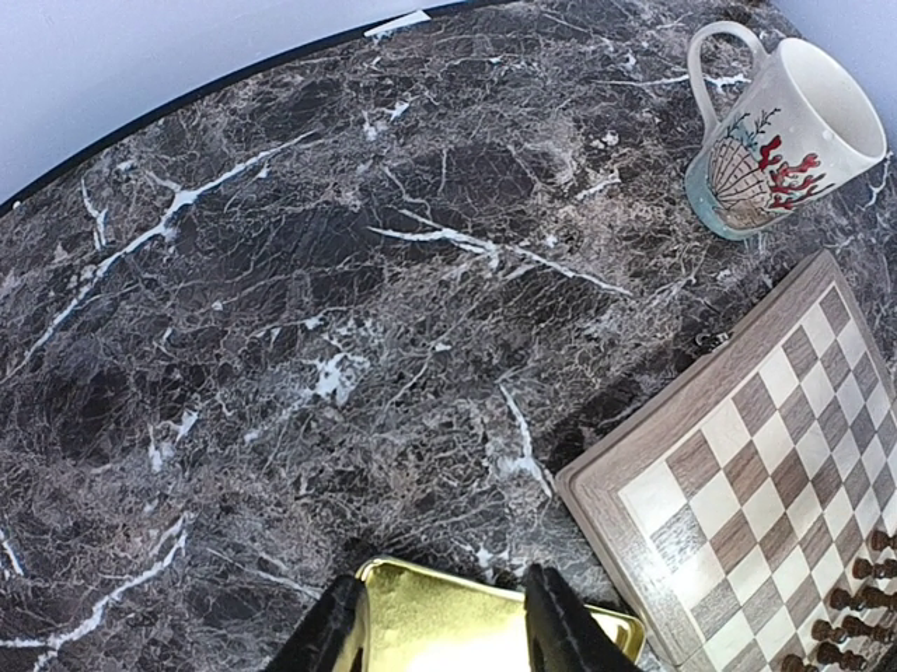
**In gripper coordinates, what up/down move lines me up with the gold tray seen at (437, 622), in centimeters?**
down by 15 centimeters

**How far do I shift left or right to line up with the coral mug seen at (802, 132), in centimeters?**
right by 20 centimeters

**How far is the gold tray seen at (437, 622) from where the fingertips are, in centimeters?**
17 centimeters

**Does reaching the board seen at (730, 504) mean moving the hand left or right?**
right

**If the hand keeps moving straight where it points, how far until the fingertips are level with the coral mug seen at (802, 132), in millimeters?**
163 millimeters

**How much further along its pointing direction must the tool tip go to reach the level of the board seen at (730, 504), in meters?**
0.11 meters

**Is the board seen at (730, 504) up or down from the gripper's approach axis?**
down

